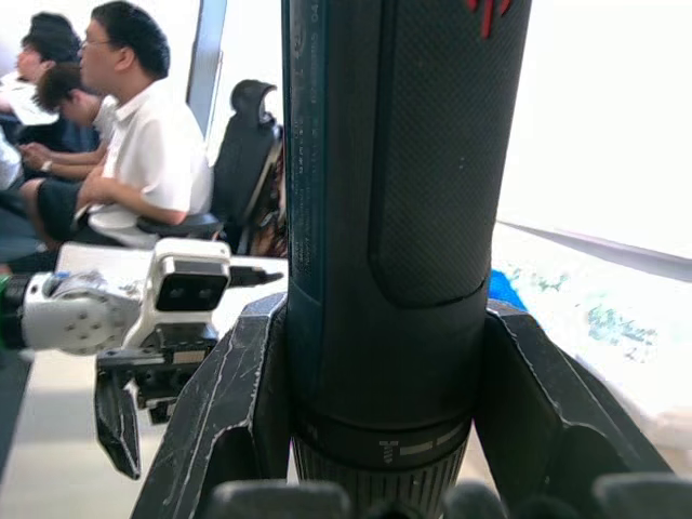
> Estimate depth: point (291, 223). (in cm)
I'd say 7 cm.
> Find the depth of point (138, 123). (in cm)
I'd say 108 cm.
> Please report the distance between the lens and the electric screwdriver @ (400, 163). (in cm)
6 cm or so.
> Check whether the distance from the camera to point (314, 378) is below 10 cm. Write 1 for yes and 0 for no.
1
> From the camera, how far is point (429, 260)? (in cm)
6 cm from the camera.
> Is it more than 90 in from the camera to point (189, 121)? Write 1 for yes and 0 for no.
0
